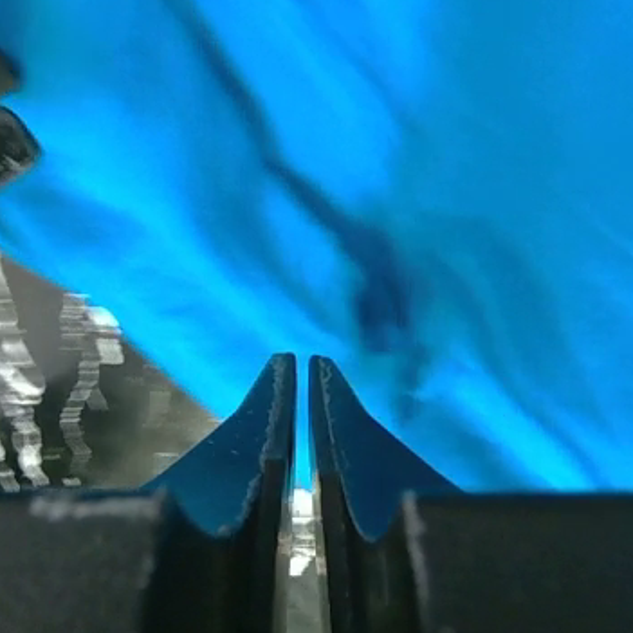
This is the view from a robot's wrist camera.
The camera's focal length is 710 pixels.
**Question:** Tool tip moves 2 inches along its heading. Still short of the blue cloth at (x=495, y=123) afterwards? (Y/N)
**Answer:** N

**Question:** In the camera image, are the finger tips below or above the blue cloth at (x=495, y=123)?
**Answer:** In the camera image, the finger tips are below the blue cloth at (x=495, y=123).

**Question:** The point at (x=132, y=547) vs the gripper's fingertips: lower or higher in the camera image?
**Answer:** The point at (x=132, y=547) is lower in the camera image.

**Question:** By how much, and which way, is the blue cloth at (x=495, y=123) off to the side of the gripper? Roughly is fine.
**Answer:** Around 4 centimeters right.

